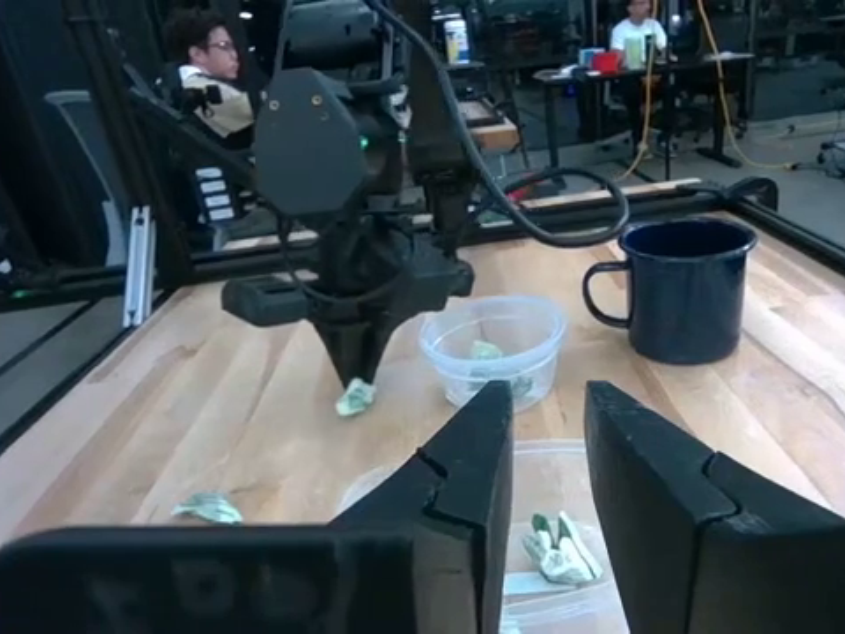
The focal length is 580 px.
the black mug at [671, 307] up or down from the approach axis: down
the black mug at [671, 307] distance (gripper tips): 13 inches
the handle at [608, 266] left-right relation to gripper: right
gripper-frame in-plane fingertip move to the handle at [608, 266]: right: 3 inches; down: 3 inches
